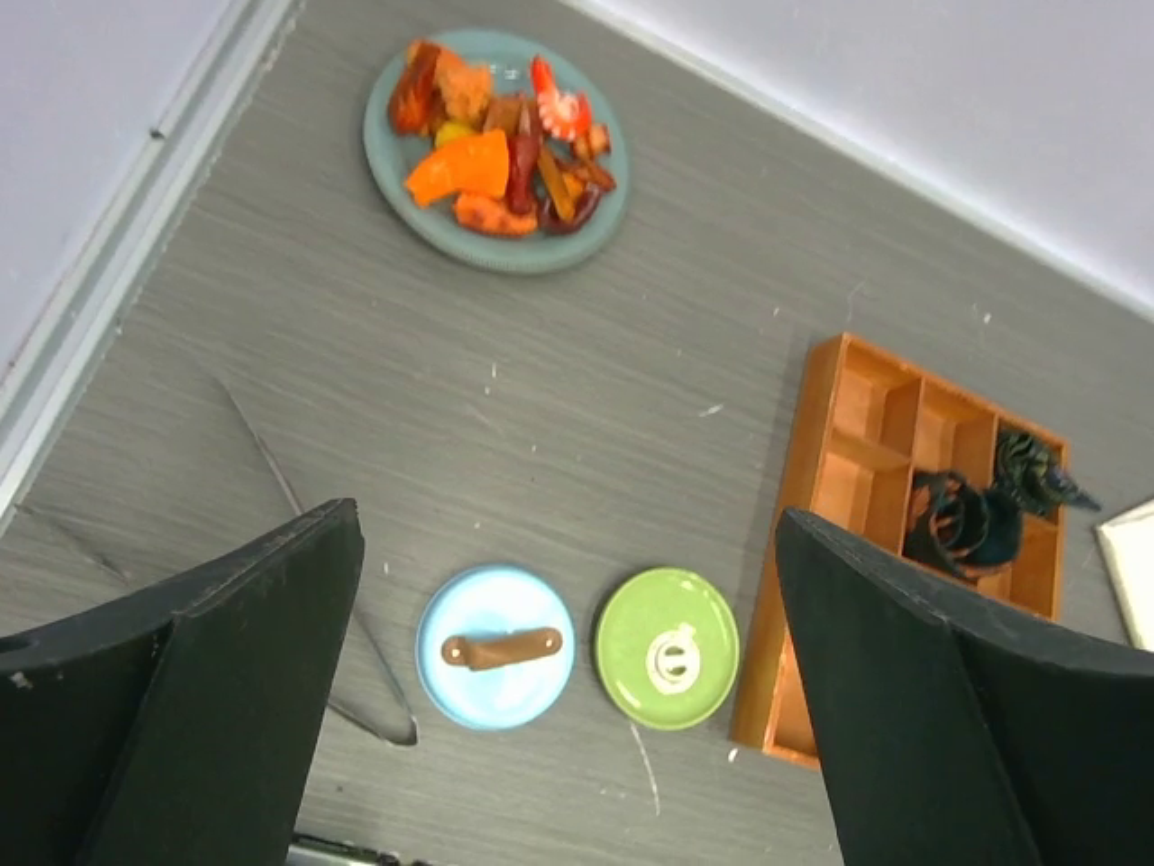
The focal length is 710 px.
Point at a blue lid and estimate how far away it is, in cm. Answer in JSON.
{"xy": [487, 603], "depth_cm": 47.8}
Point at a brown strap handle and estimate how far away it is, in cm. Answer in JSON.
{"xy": [518, 648], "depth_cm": 46.6}
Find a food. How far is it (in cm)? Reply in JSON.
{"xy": [471, 163], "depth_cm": 50.9}
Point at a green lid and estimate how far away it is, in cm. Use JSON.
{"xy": [668, 630], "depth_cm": 52.8}
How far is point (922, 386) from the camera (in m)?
0.625
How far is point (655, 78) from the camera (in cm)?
66.3
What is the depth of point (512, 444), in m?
0.534
